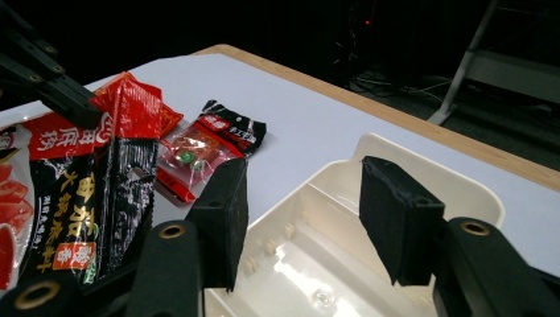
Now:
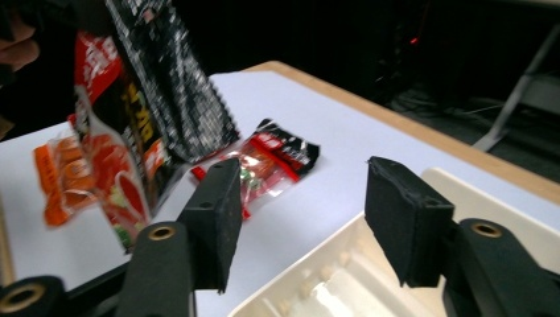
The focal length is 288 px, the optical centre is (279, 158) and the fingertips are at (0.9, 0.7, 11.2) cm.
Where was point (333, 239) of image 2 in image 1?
[275, 211]
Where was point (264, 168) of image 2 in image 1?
[209, 149]
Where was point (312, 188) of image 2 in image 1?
[259, 166]
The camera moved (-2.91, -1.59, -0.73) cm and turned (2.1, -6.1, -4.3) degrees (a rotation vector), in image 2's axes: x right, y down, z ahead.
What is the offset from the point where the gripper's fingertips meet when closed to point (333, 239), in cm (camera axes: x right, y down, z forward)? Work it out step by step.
Same point in image 1: (275, 211)
Lens distortion: small
Corrected for the turn = (275, 211) rotated by (-2.1, 6.1, 4.3) degrees = (301, 223)
Disparity in x = 301 - 333 = -32 px
Pixels from centre = 301 - 279 = 22 px
Depth = (focal length × move right - pixels from centre × move ahead) / disparity = (288 × (-2.91) - 22 × (-0.73)) / (-32) = (-838.08 - (-16.06)) / (-32) = -822.02 / (-32) = 25.7 cm
Right of the camera = (x - centre x) × depth / focal length = (333 - 279) × 25.7 / 288 = 4.8 cm
Down from the camera = (y - centre y) × depth / focal length = (239 - 158) × 25.7 / 288 = 7.2 cm
Offset = (right, down, depth) - fingertips = (4.8, 7.2, 25.7) - (0.9, 0.7, 11.2) = (3.9, 6.5, 14.5) cm
Between the fingers? no
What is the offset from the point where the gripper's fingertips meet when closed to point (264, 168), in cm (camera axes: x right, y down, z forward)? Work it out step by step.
Same point in image 1: (209, 149)
Lens distortion: small
Corrected for the turn = (209, 149) rotated by (-2.1, 6.1, 4.3) degrees = (241, 156)
Disparity in x = 241 - 264 = -23 px
Pixels from centre = 241 - 279 = -38 px
Depth = (focal length × move right - pixels from centre × move ahead) / disparity = (288 × (-2.91) - (-38) × (-0.73)) / (-23) = (-838.08 - 27.74) / (-23) = -865.82 / (-23) = 37.6 cm
Right of the camera = (x - centre x) × depth / focal length = (264 - 279) × 37.6 / 288 = -2.0 cm
Down from the camera = (y - centre y) × depth / focal length = (168 - 158) × 37.6 / 288 = 1.3 cm
Offset = (right, down, depth) - fingertips = (-2.0, 1.3, 37.6) - (0.9, 0.7, 11.2) = (-2.9, 0.6, 26.4) cm
Between the fingers? no
